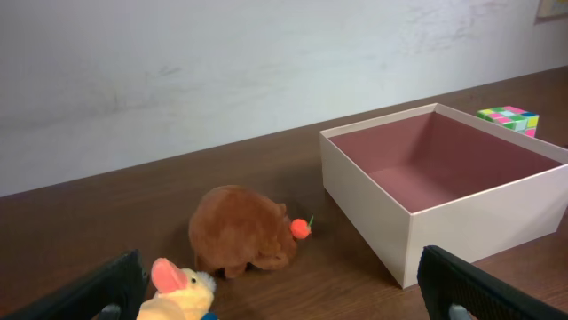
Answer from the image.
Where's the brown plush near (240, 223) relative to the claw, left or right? Left
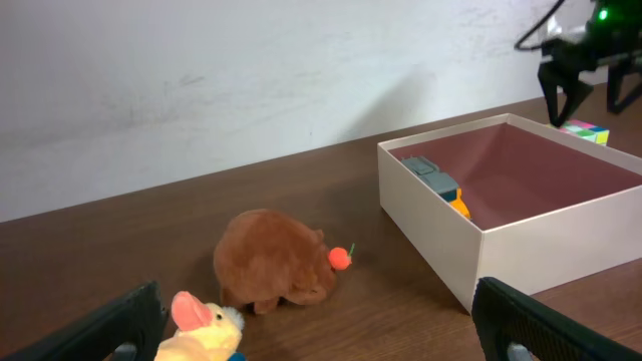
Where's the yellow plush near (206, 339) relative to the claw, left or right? Left
